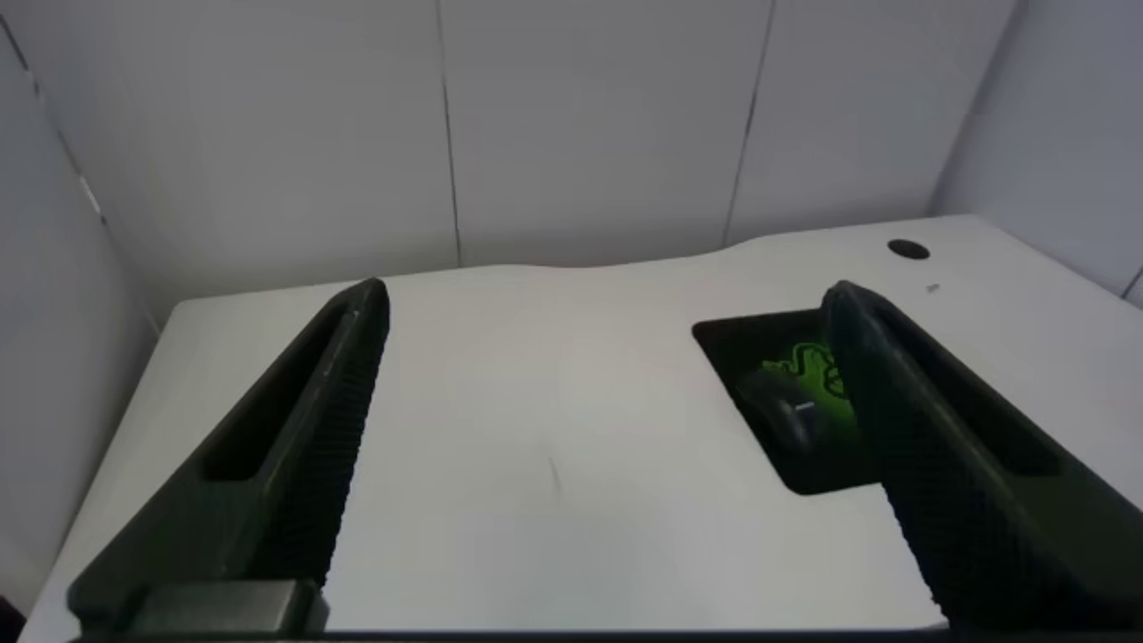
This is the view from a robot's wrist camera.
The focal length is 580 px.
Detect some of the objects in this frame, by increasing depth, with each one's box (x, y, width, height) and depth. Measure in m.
- black green mouse pad: [693, 309, 186, 186]; 0.540 m
- black computer mouse: [736, 370, 89, 85]; 0.552 m

